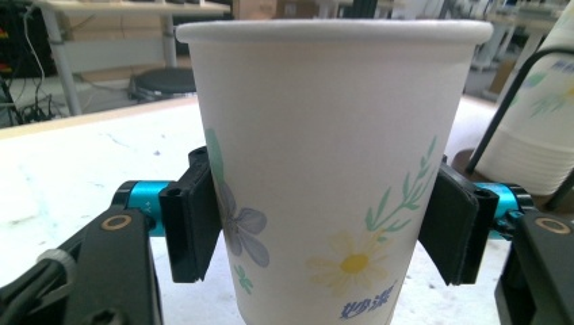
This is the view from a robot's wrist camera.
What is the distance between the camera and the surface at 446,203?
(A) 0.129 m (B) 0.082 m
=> (B) 0.082 m
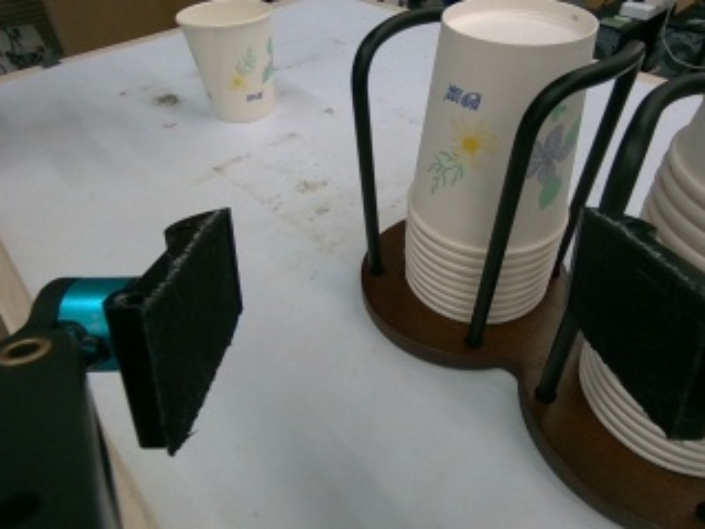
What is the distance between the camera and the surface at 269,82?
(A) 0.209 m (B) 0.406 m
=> (B) 0.406 m
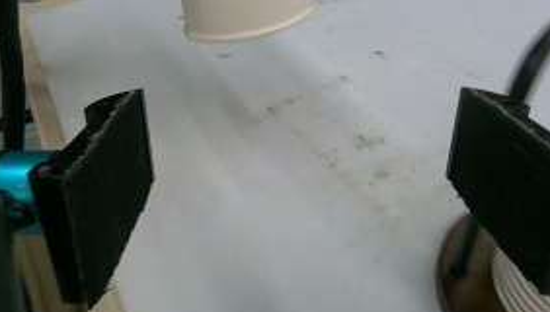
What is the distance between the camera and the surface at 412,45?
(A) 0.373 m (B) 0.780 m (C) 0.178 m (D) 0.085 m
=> (A) 0.373 m
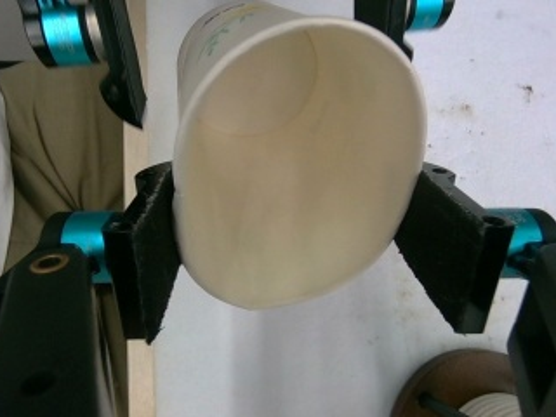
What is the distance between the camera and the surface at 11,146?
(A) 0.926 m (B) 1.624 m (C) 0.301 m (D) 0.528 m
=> (C) 0.301 m
